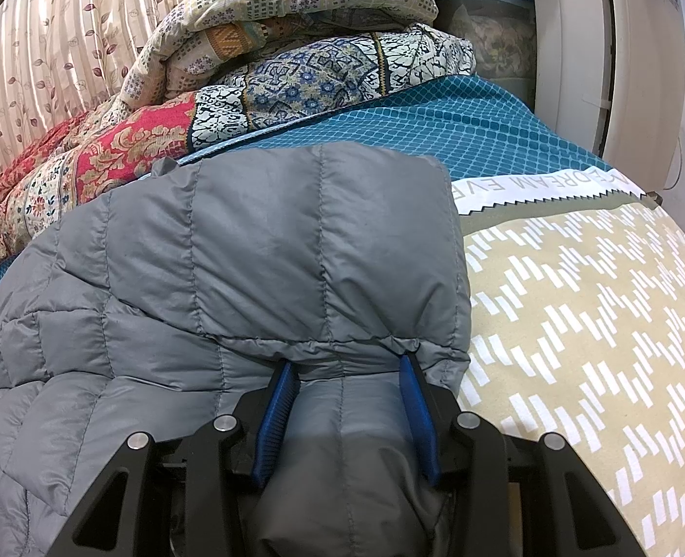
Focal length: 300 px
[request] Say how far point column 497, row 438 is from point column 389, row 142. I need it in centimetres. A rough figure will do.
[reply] 29 centimetres
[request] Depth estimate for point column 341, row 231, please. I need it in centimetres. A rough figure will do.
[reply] 9 centimetres
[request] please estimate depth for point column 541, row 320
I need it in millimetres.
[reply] 109 millimetres
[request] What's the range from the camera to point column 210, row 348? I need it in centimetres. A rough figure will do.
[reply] 10 centimetres
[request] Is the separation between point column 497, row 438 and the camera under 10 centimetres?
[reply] yes
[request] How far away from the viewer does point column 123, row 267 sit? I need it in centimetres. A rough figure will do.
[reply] 10 centimetres
